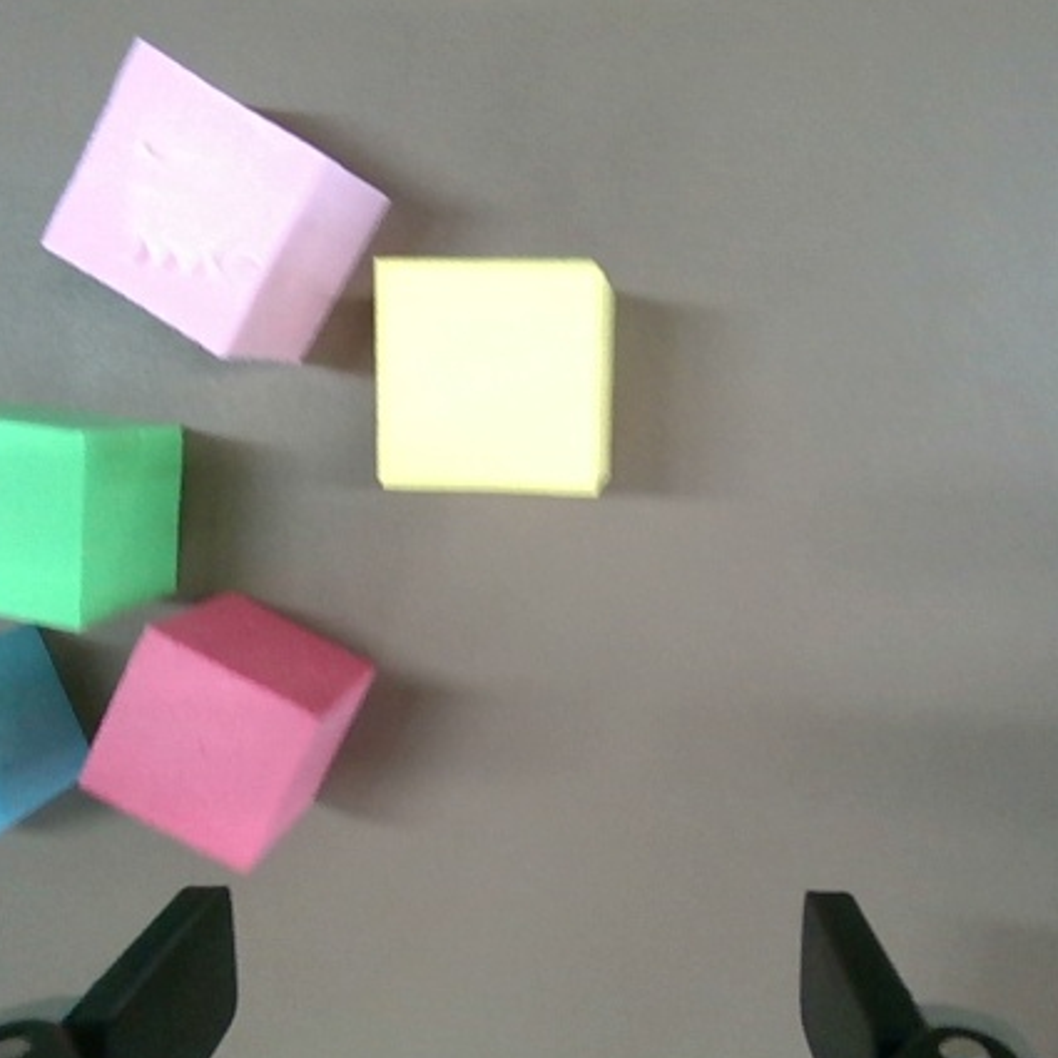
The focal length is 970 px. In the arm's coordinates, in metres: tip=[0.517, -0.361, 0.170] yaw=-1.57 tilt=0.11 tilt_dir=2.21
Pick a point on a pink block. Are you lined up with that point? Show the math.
Pink block: at (197, 207)
Where the gripper would land: (593, 680)
Error right in the image ≈ -0.102 m
Error up in the image ≈ 0.149 m
Image right, in the arm's axes = (cos(yaw), sin(yaw)) = (cos(-1.57), sin(-1.57)) = (0.001, -1.000)
Image up, in the arm's axes = (-sin(yaw), cos(yaw)) = (1.000, 0.001)
Move = error right × image right + error up × image up = -0.102 × (0.001, -1.000) + 0.149 × (1.000, 0.001) = (0.149, 0.102) m
New position = tip + move = (0.517, -0.361) + (0.149, 0.102) = (0.666, -0.259) m
Distance to move = √(0.149² + 0.102²) = 0.181 m
Lined up (within 0.02 m)? 0.181 ≥ 0.02, so no
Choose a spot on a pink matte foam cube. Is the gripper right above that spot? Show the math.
Pink matte foam cube: at (235, 705)
Where the gripper would land: (593, 680)
Error right in the image ≈ -0.104 m
Error up in the image ≈ 0.007 m (as if seen from straight overhead; perspective puts the point's pixel below the landing spot)
Image right, in the arm's axes = (cos(yaw), sin(yaw)) = (cos(-1.57), sin(-1.57)) = (0.001, -1.000)
Image up, in the arm's axes = (-sin(yaw), cos(yaw)) = (1.000, 0.001)
Move = error right × image right + error up × image up = -0.104 × (0.001, -1.000) + 0.007 × (1.000, 0.001) = (0.007, 0.104) m
New position = tip + move = (0.517, -0.361) + (0.007, 0.104) = (0.524, -0.257) m
Distance to move = √(0.007² + 0.104²) = 0.104 m
Lined up (within 0.02 m)? 0.104 ≥ 0.02, so no
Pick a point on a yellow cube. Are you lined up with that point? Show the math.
Yellow cube: at (496, 347)
Where the gripper would land: (593, 680)
Error right in the image ≈ -0.020 m
Error up in the image ≈ 0.110 m
Image right, in the arm's axes = (cos(yaw), sin(yaw)) = (cos(-1.57), sin(-1.57)) = (0.001, -1.000)
Image up, in the arm's axes = (-sin(yaw), cos(yaw)) = (1.000, 0.001)
Move = error right × image right + error up × image up = -0.020 × (0.001, -1.000) + 0.110 × (1.000, 0.001) = (0.110, 0.020) m
New position = tip + move = (0.517, -0.361) + (0.110, 0.020) = (0.627, -0.341) m
Distance to move = √(0.110² + 0.020²) = 0.112 m
Lined up (within 0.02 m)? 0.112 ≥ 0.02, so no
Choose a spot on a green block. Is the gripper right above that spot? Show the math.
Green block: at (31, 514)
Where the gripper would land: (593, 680)
Error right in the image ≈ -0.161 m
Error up in the image ≈ 0.066 m
Image right, in the arm's axes = (cos(yaw), sin(yaw)) = (cos(-1.57), sin(-1.57)) = (0.001, -1.000)
Image up, in the arm's axes = (-sin(yaw), cos(yaw)) = (1.000, 0.001)
Move = error right × image right + error up × image up = -0.161 × (0.001, -1.000) + 0.066 × (1.000, 0.001) = (0.066, 0.161) m
New position = tip + move = (0.517, -0.361) + (0.066, 0.161) = (0.583, -0.200) m
Distance to move = √(0.066² + 0.161²) = 0.174 m
Lined up (within 0.02 m)? 0.174 ≥ 0.02, so no
